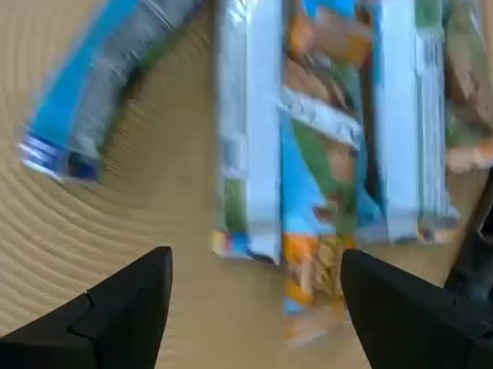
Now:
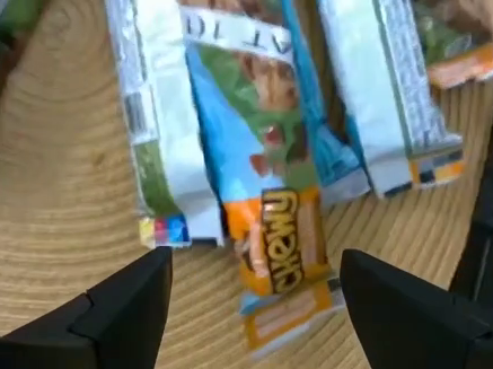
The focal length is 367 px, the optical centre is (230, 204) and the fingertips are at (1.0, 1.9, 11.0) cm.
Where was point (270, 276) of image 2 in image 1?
[312, 293]
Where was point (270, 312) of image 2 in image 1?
[304, 318]
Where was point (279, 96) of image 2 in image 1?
[344, 169]
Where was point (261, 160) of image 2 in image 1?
[321, 211]
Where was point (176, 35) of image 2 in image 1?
[274, 104]
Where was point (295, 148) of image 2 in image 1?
[347, 208]
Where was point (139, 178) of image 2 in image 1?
[223, 203]
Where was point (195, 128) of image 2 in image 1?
[276, 176]
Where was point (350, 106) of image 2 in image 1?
[384, 173]
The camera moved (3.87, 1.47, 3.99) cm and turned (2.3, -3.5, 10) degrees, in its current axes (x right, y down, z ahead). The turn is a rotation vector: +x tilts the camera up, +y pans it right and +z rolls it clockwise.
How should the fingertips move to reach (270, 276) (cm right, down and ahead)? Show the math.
Match in image 1: (312, 293)
Lens distortion: small
Without the rotation = (312, 293) rotated by (-2.3, 3.5, -10) degrees = (353, 292)
Shift in x = 353 - 270 = 83 px
Pixels from centre = 353 - 230 = 123 px
Depth = (focal length × move right - pixels from centre × move ahead) / shift = (367 × 3.87 - 123 × 3.99) / 83 = (1420.29 - 490.77) / 83 = 929.52 / 83 = 11.2 cm
Right of the camera = (x - centre x) × depth / focal length = (270 - 230) × 11.2 / 367 = 1.2 cm
Down from the camera = (y - centre y) × depth / focal length = (276 - 204) × 11.2 / 367 = 2.2 cm
Offset = (right, down, depth) - fingertips = (1.2, 2.2, 11.2) - (1.0, 1.9, 11.0) = (0.2, 0.3, 0.2) cm
Between the fingers? yes
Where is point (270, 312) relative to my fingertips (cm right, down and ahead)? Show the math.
Match in image 1: (304, 318)
Lens distortion: small
Without the rotation = (304, 318) rotated by (-2.3, 3.5, -10) degrees = (349, 319)
Shift in x = 349 - 270 = 79 px
Pixels from centre = 349 - 230 = 119 px
Depth = (focal length × move right - pixels from centre × move ahead) / shift = (367 × 3.87 - 119 × 3.99) / 79 = (1420.29 - 474.81) / 79 = 945.48 / 79 = 12.0 cm
Right of the camera = (x - centre x) × depth / focal length = (270 - 230) × 12.0 / 367 = 1.3 cm
Down from the camera = (y - centre y) × depth / focal length = (312 - 204) × 12.0 / 367 = 3.5 cm
Offset = (right, down, depth) - fingertips = (1.3, 3.5, 12.0) - (1.0, 1.9, 11.0) = (0.3, 1.6, 1.0) cm
Between the fingers? no
